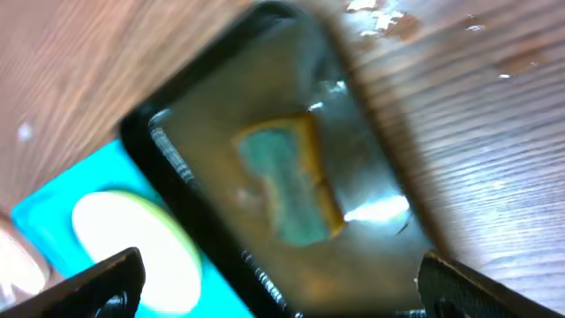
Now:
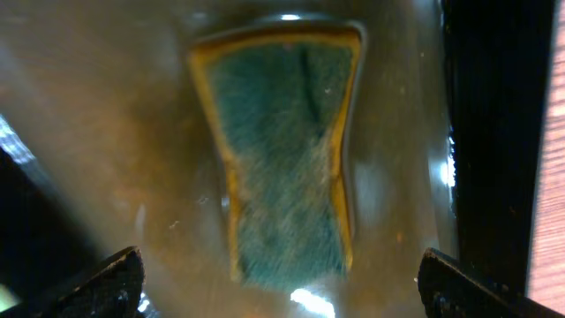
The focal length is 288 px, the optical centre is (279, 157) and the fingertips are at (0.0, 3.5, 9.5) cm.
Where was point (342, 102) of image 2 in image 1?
[305, 149]
